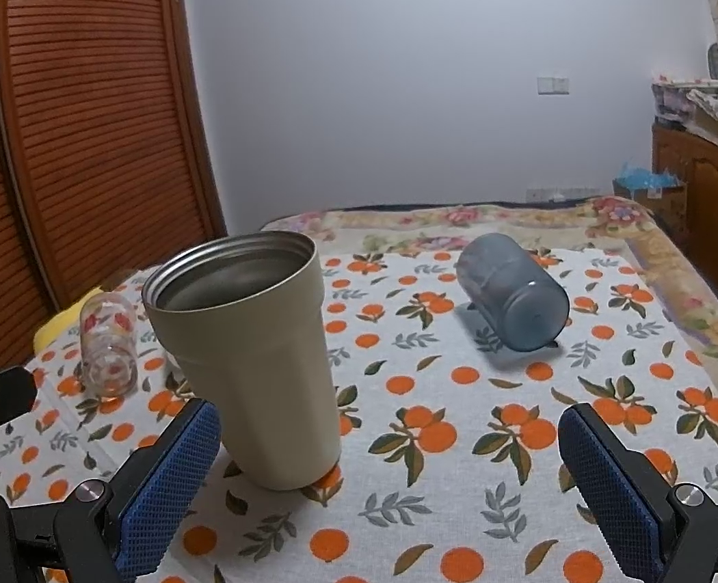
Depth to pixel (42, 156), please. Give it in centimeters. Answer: About 72.7 cm
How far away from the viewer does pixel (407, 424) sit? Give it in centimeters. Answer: About 26.7 cm
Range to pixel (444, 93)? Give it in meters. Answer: About 1.974 m
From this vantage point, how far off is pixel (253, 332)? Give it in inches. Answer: About 6.6 in
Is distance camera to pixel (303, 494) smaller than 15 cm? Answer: No
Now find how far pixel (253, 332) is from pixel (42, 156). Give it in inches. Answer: About 37.2 in
